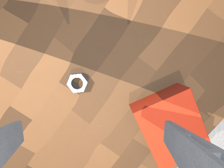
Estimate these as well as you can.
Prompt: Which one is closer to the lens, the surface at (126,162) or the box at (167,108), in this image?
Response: The box at (167,108).

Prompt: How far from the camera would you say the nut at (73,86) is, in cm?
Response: ~31cm.

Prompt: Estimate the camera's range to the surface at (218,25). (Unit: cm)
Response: ~32cm.

